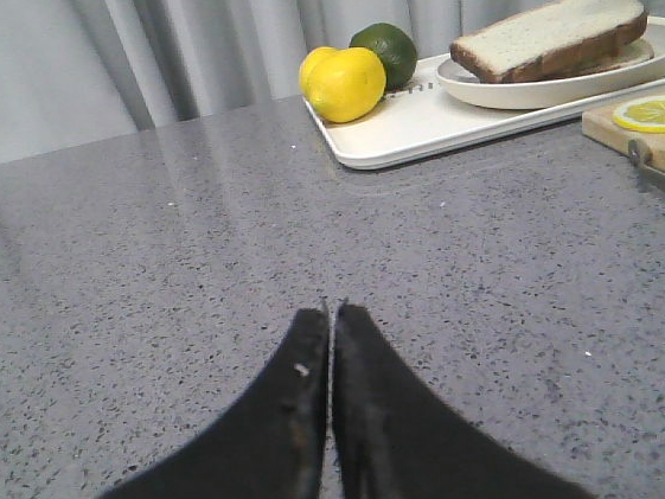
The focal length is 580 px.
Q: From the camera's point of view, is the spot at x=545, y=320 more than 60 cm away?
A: no
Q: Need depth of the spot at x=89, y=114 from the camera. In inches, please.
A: 26.2 in
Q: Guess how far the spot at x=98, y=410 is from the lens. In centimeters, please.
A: 24.7 cm
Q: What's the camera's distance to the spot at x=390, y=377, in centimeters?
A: 8.8 cm
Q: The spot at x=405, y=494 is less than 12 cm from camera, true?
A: yes
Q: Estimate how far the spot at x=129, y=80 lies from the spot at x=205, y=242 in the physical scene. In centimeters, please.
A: 40.7 cm
